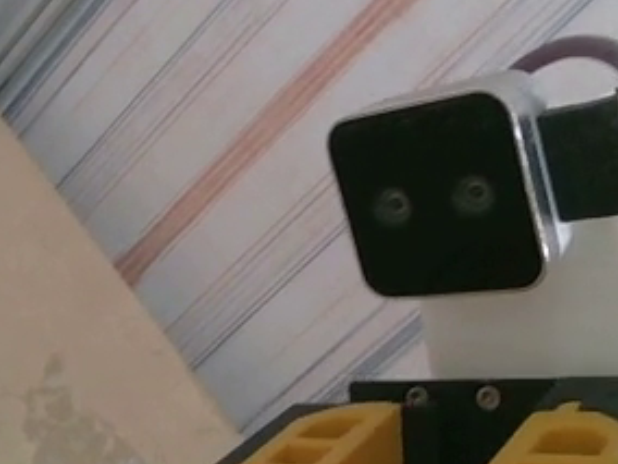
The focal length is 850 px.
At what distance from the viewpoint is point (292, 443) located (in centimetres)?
15.6

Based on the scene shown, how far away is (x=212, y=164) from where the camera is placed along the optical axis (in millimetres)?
813

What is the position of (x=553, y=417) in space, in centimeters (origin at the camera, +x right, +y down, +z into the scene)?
(4.1, 3.1, 14.8)

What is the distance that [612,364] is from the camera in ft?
0.571

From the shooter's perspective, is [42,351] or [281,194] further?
[281,194]

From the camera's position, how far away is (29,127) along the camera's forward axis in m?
0.878

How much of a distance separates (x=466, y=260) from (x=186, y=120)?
2.202 ft

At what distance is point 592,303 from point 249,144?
0.644 m

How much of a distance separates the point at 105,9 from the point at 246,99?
0.184 meters

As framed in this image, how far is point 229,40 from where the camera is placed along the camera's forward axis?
80.2 centimetres

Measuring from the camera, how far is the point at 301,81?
0.782m

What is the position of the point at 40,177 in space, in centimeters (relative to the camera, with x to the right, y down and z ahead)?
(-25.5, -5.2, 78.4)

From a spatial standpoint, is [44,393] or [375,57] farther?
[375,57]

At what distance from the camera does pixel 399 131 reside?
17.6cm

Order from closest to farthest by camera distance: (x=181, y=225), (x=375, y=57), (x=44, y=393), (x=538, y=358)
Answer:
(x=538, y=358)
(x=44, y=393)
(x=375, y=57)
(x=181, y=225)

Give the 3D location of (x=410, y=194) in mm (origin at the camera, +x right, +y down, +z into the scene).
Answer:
(21, -8, 178)

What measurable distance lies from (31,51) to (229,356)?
38.1 centimetres

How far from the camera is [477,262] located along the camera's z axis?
0.175 meters

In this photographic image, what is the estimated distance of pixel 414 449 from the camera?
0.169 meters

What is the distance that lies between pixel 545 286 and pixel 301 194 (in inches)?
24.18

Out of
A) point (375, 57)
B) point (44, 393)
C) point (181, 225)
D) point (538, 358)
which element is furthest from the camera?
point (181, 225)

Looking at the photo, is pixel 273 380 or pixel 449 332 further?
pixel 273 380

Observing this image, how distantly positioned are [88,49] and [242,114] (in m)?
0.188
